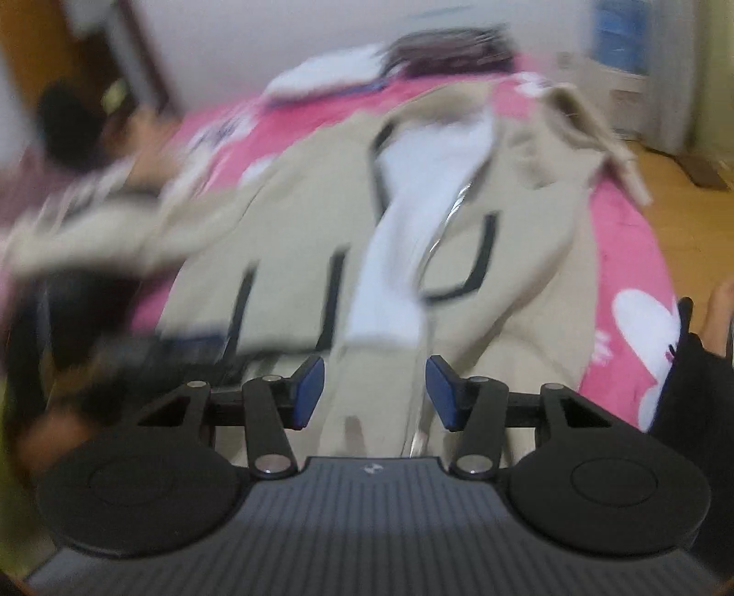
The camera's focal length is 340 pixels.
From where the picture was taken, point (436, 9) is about one thousand one hundred forty-two millimetres away.
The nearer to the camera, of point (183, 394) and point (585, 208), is point (183, 394).
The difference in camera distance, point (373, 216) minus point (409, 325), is one hundred six millimetres.
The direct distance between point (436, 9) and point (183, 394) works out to one thousand seven hundred six millimetres.
